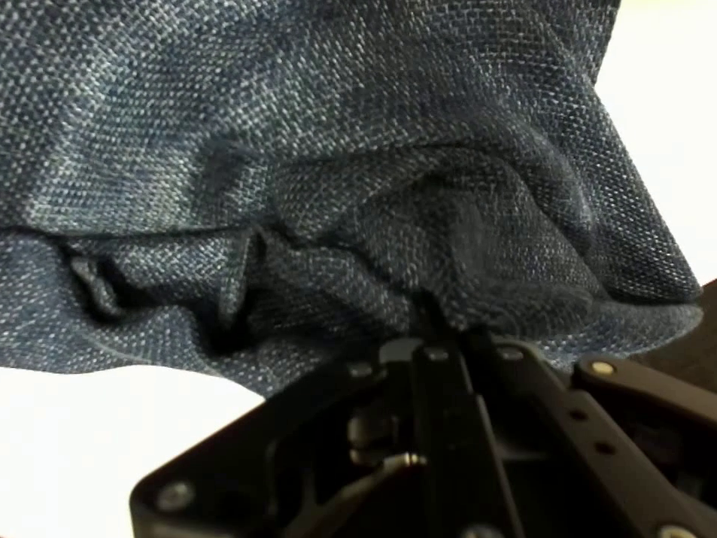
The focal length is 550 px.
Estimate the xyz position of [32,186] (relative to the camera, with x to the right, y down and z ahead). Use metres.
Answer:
(-0.135, -0.034, 0.225)

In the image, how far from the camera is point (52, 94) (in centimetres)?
20.5

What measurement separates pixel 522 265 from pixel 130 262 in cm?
17.1

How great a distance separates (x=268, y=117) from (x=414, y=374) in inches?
5.19

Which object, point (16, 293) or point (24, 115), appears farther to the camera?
point (16, 293)

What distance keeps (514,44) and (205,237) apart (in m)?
0.149

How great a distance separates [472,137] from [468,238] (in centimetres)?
3.8

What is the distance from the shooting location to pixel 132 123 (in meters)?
0.217

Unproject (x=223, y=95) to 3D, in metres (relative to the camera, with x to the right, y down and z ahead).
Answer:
(-0.052, -0.067, 0.211)

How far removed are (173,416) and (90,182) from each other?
0.606 ft

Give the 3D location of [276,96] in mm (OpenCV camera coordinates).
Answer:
(-31, -65, 208)

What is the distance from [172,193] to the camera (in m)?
0.236

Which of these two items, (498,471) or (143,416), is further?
(143,416)

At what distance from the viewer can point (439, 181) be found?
20.4 cm

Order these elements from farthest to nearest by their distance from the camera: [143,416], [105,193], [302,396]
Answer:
[143,416] → [105,193] → [302,396]

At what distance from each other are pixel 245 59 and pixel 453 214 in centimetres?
9.6

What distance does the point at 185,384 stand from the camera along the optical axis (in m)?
0.339

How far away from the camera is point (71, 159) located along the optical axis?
220 millimetres

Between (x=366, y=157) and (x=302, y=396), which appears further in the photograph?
(x=366, y=157)

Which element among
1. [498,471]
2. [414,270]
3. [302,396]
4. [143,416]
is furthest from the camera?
[143,416]

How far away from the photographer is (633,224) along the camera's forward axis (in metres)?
0.234

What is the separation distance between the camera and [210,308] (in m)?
0.258

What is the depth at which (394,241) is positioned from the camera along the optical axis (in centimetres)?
19.9
